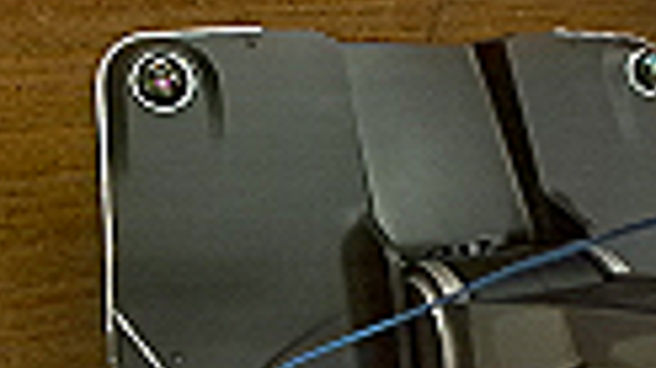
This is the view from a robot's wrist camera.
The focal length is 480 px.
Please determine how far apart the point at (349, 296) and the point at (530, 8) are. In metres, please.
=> 0.695
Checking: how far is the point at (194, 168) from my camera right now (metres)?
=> 0.417
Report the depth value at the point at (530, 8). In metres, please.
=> 0.860
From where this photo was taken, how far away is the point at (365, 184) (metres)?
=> 0.446
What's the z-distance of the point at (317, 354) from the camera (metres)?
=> 0.377
